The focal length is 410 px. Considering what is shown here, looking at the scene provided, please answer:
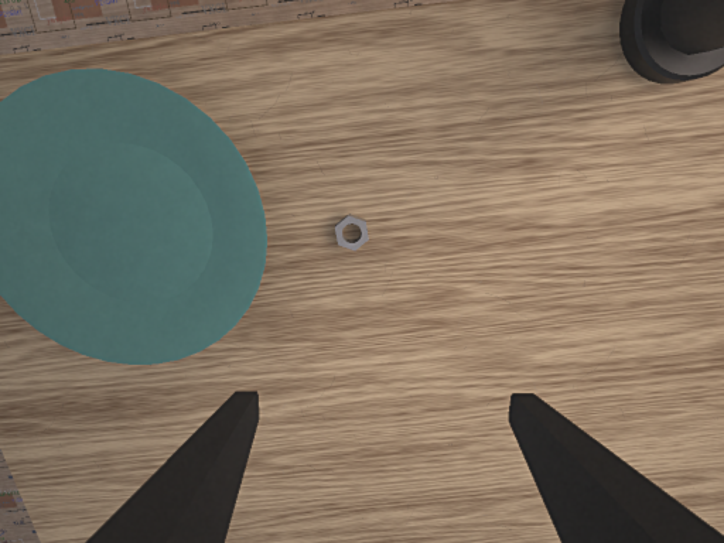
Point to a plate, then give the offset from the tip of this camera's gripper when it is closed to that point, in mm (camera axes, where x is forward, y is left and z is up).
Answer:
[125,218], offset (211, 203, 85)

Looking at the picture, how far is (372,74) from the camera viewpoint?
31.2 centimetres

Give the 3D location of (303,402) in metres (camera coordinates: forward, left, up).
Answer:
(0.391, 0.057, -0.126)

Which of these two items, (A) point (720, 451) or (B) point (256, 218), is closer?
(B) point (256, 218)

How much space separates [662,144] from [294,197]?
0.302 m

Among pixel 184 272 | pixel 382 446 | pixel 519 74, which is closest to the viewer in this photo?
pixel 519 74

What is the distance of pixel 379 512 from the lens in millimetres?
430

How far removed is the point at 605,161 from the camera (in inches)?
13.06

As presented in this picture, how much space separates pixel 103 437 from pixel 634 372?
51.8 centimetres

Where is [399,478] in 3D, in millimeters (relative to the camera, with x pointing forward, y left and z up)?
(418, -39, -213)

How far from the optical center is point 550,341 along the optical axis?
37.6 centimetres

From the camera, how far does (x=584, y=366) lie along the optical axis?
0.384 m

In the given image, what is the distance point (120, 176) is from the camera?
1.072ft

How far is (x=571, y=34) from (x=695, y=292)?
0.249 m

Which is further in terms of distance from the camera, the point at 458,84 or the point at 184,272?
the point at 184,272

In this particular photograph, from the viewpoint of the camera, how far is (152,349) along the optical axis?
1.156 feet

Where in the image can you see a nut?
(349,242)

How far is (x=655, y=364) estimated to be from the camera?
0.384 metres

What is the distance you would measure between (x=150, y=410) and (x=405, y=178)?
1.063 feet
